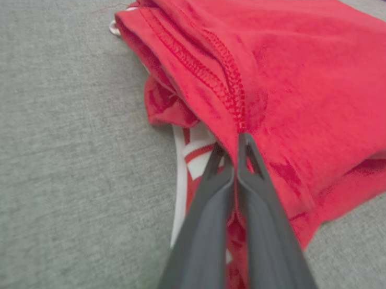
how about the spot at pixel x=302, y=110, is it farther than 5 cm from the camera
yes
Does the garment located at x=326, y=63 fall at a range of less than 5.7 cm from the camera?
no
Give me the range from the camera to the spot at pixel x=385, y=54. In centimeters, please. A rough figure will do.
approx. 13 cm
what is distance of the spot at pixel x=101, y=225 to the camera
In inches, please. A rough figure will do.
approx. 4 in
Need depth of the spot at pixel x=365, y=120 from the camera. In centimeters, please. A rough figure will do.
approx. 11 cm
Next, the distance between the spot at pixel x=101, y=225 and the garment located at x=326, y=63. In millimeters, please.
approx. 133 mm
